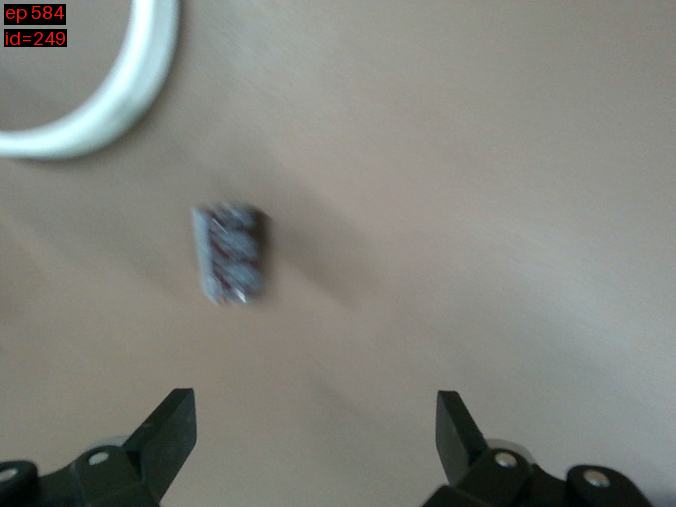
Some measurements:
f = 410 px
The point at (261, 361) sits 248mm from the camera.
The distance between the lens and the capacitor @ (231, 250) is 210mm.
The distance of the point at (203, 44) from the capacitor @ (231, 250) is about 109mm.
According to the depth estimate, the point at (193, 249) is 235mm from the camera.
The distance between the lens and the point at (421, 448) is 253mm.
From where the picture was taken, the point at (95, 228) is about 237mm away.
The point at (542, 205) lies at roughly 218mm from the camera.
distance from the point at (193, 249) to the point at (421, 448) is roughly 184mm
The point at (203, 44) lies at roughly 212mm from the camera.
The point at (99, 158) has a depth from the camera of 228mm.
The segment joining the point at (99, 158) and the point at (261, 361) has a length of 148mm.
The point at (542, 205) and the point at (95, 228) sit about 251mm from each other.
